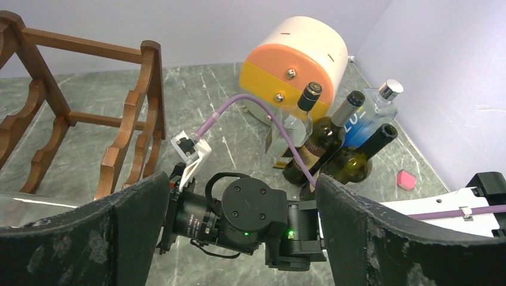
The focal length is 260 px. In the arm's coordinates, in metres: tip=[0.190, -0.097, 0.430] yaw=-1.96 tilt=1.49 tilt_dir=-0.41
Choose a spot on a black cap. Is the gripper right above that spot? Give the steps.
Black cap: at (311, 92)
Where the gripper would land: (192, 274)
Offset right in the image: about 0.145 m
Offset up in the image: about 0.249 m
Image right, in the arm's axes = (cos(yaw), sin(yaw)) = (cos(-1.96), sin(-1.96)) = (-0.379, -0.925)
Image up, in the arm's axes = (-sin(yaw), cos(yaw)) = (0.925, -0.379)
Move = offset right * image right + offset up * image up = 0.145 * (-0.379, -0.925) + 0.249 * (0.925, -0.379) = (0.175, -0.228) m
Target = tip + move = (0.190, -0.097) + (0.175, -0.228) = (0.365, -0.325) m
Length of the move = sqrt(0.175^2 + (-0.228)^2) = 0.287 m
Lined up (within 0.02 m)? 0.287 >= 0.02, so no
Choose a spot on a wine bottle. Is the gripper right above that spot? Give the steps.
Wine bottle: at (348, 166)
Where the gripper would land: (192, 274)
Offset right in the image: about 0.232 m
Offset up in the image: about 0.152 m
Image right, in the arm's axes = (cos(yaw), sin(yaw)) = (cos(-1.96), sin(-1.96)) = (-0.379, -0.925)
Image up, in the arm's axes = (-sin(yaw), cos(yaw)) = (0.925, -0.379)
Move = offset right * image right + offset up * image up = 0.232 * (-0.379, -0.925) + 0.152 * (0.925, -0.379) = (0.053, -0.272) m
Target = tip + move = (0.190, -0.097) + (0.053, -0.272) = (0.243, -0.369) m
Length of the move = sqrt(0.053^2 + (-0.272)^2) = 0.277 m
Lined up (within 0.02 m)? 0.277 >= 0.02, so no
